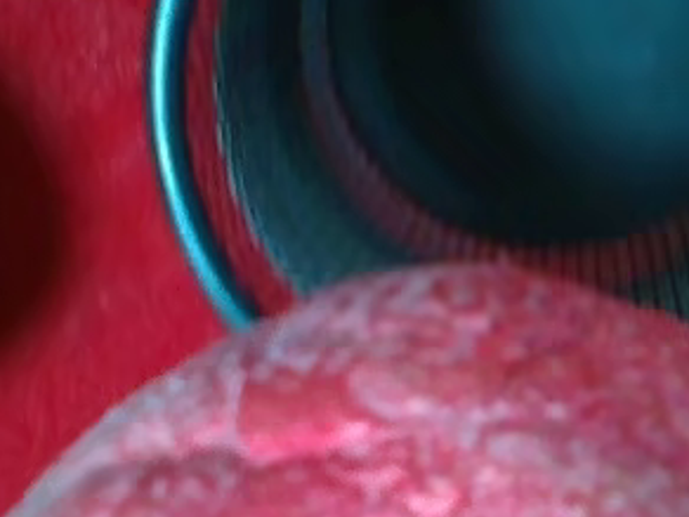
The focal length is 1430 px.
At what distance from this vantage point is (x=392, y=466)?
0.081 m

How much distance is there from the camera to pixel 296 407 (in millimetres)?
85

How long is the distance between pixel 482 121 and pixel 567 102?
1.5 cm

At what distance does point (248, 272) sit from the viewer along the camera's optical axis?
199mm

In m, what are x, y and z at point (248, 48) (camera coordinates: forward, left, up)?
(0.215, 0.014, 0.031)

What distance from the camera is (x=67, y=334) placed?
0.963 ft

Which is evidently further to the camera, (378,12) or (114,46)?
(114,46)

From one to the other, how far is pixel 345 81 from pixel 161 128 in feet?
0.216

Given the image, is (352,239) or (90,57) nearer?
(352,239)

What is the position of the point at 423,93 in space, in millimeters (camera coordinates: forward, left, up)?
(256, -14, 29)

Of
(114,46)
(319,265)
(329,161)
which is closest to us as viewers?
(319,265)

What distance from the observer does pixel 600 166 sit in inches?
10.02

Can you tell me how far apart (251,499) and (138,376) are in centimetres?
21.6

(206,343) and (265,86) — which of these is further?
(206,343)

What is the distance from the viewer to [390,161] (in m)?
0.253

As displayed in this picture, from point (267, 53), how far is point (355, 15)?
0.033 m

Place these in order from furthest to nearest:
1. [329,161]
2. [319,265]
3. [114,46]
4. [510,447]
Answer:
[114,46] > [329,161] > [319,265] > [510,447]

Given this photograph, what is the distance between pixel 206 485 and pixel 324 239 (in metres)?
0.140

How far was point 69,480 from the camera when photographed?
8.8 cm

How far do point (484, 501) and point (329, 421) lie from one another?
1.1cm

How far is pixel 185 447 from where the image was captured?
3.38 inches

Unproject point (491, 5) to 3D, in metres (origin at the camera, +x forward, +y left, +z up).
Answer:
(0.251, -0.026, 0.044)

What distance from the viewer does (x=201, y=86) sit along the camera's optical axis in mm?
198
